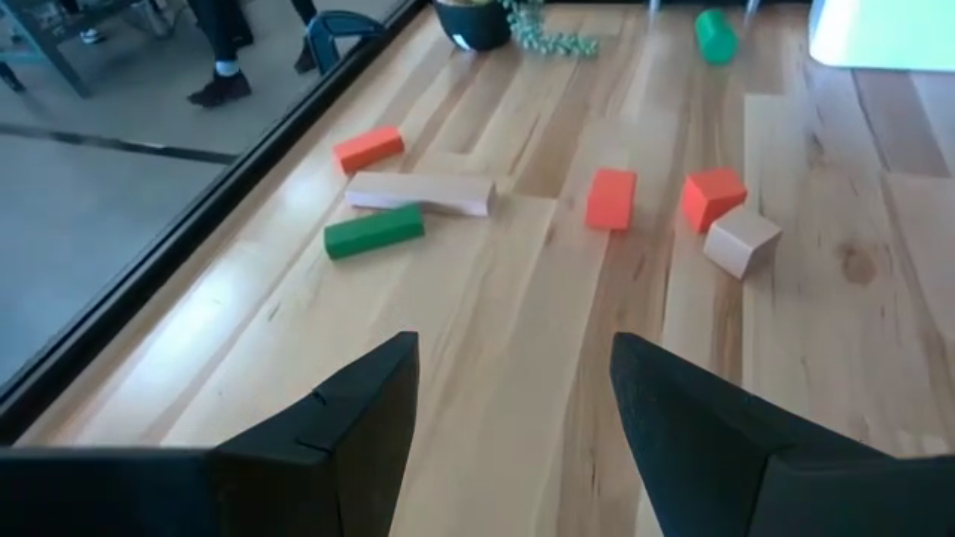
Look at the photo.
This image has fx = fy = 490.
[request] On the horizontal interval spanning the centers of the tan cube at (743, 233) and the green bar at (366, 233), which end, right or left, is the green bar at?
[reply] Left
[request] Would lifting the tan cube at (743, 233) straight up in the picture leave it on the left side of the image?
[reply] No
